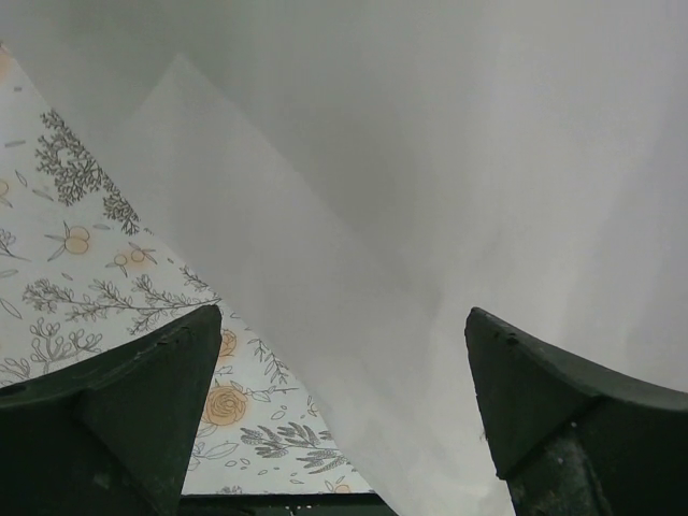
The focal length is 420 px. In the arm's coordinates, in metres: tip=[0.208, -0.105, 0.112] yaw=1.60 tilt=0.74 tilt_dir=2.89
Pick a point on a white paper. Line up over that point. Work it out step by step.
White paper: pixel (388, 166)
Spot straight below the gripper: (296, 262)
Error right in the picture ≈ 0.057 m
Error up in the picture ≈ 0.059 m
Picture right, in the arm's axes = (cos(yaw), sin(yaw)) = (cos(1.60), sin(1.60)) = (-0.029, 1.000)
Picture up, in the arm's axes = (-sin(yaw), cos(yaw)) = (-1.000, -0.029)
Move = error right × picture right + error up × picture up = 0.057 × (-0.029, 1.000) + 0.059 × (-1.000, -0.029) = (-0.061, 0.055) m
Goal = tip + move = (0.208, -0.105) + (-0.061, 0.055) = (0.147, -0.050) m
Distance to move = √((-0.061)² + 0.055²) = 0.082 m
Lined up before the move (within 0.02 m)? 0.082 ≥ 0.02, so no
